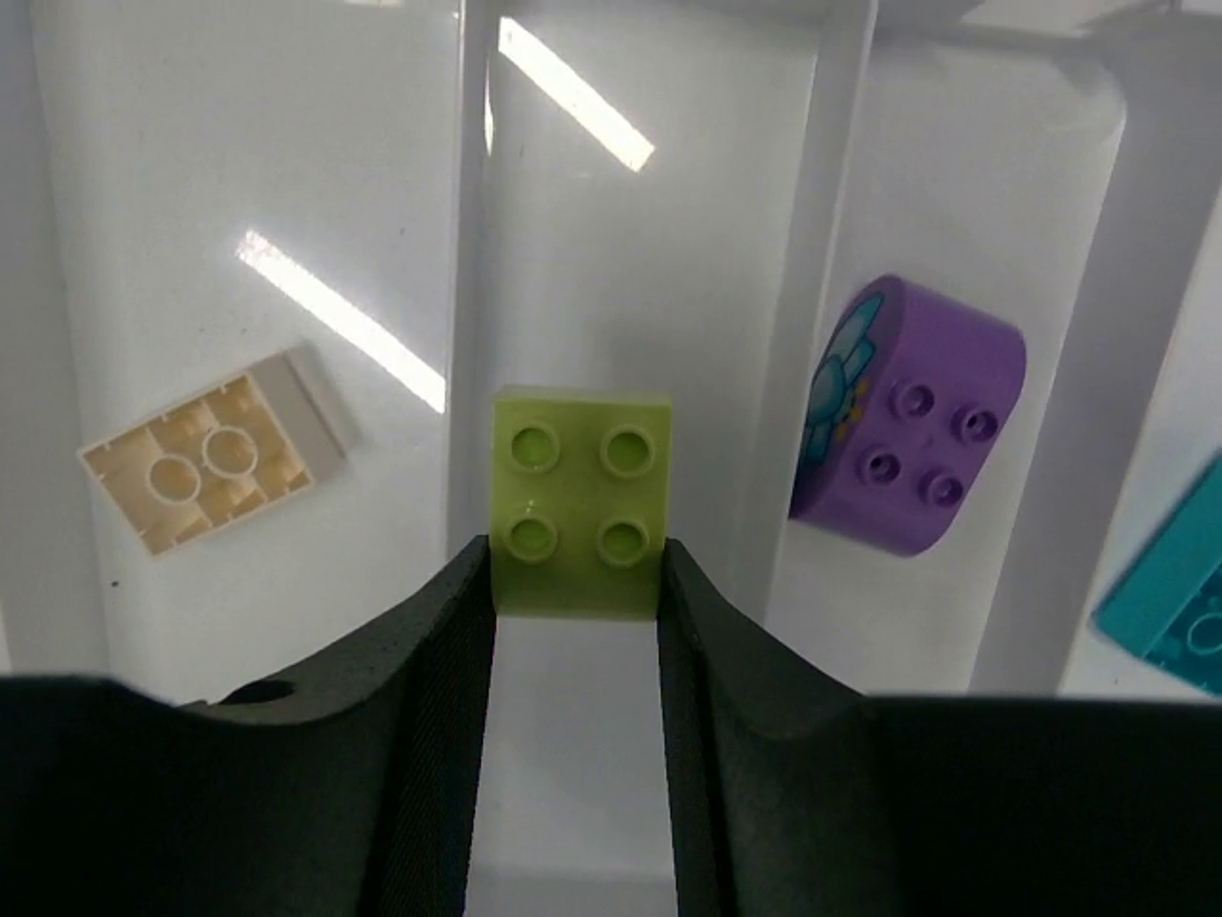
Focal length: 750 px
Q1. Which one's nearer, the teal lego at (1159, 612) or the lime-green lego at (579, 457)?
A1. lime-green lego

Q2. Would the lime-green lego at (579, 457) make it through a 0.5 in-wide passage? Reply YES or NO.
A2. NO

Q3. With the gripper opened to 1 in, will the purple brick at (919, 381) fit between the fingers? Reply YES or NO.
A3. NO

